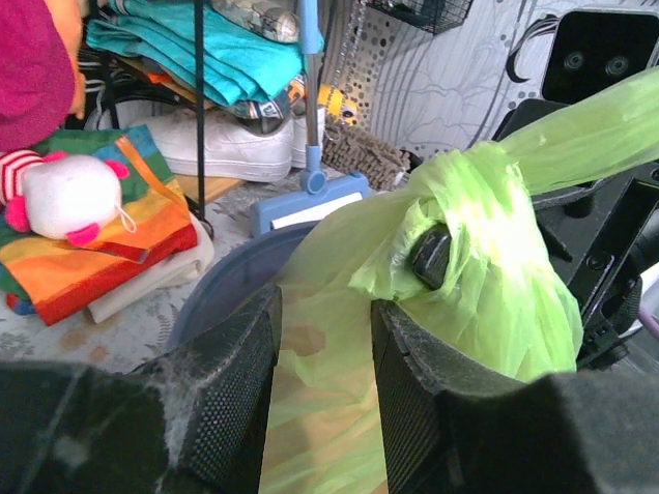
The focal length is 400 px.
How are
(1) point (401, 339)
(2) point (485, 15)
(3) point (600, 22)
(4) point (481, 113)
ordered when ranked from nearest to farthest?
(1) point (401, 339), (3) point (600, 22), (2) point (485, 15), (4) point (481, 113)

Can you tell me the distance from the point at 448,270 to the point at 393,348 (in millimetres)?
37

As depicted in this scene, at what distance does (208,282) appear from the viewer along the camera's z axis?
248 mm

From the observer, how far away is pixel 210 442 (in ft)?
0.21

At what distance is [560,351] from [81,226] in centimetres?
56.2

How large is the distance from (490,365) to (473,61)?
0.77 meters

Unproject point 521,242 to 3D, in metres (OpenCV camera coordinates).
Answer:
(0.058, -0.001, 0.121)

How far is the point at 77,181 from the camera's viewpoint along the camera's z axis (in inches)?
20.39

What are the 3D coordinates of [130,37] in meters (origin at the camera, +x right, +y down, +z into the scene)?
(-0.268, -0.281, 0.540)

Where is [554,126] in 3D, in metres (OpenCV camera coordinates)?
(0.060, -0.032, 0.106)

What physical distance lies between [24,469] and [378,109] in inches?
38.23

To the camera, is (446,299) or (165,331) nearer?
(446,299)

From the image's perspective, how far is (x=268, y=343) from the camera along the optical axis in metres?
0.12

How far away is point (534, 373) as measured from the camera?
5.51 inches

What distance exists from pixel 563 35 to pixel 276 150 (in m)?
0.54

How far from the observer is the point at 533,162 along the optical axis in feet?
0.37

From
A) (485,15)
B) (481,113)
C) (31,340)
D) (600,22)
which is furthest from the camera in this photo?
(481,113)

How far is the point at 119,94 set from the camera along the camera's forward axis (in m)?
0.68

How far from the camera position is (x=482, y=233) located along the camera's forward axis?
11.7cm

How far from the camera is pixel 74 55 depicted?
500mm

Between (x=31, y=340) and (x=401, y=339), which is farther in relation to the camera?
(x=31, y=340)

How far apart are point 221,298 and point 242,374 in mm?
185
